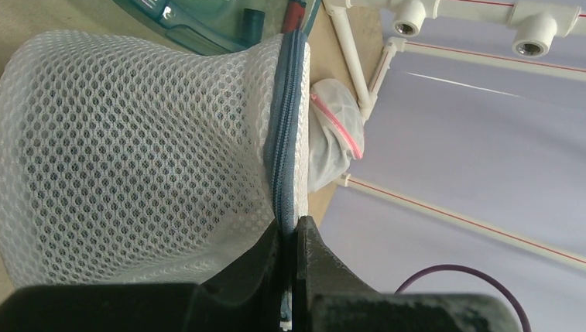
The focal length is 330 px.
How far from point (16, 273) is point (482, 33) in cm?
83.4

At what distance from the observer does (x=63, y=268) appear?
155 mm

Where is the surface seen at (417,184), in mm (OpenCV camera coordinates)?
(324, 48, 845)

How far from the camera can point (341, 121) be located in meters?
0.493

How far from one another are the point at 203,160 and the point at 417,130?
84.3 centimetres

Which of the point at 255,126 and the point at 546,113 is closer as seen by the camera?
the point at 255,126

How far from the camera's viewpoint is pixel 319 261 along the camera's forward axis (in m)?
0.094

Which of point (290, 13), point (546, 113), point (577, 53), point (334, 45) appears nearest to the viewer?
point (290, 13)

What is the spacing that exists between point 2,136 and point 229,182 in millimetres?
94

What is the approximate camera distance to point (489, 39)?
0.703 m

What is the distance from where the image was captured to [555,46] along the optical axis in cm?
65.3

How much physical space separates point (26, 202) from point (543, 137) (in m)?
0.974

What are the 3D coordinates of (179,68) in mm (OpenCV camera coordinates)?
(-49, -42, 146)

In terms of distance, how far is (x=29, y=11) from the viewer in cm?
21.6

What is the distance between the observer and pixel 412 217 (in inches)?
32.45

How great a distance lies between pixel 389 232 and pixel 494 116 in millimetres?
411

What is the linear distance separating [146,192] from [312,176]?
38.3 centimetres

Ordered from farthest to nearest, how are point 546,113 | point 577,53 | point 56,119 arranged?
point 546,113 > point 577,53 > point 56,119

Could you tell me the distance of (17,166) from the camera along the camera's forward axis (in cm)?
14.5

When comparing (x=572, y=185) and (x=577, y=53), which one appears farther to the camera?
(x=572, y=185)

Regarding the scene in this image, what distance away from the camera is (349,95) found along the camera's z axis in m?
0.566

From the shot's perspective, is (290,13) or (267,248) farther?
(290,13)

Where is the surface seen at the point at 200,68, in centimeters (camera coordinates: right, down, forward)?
(-4.0, -4.2, 14.5)
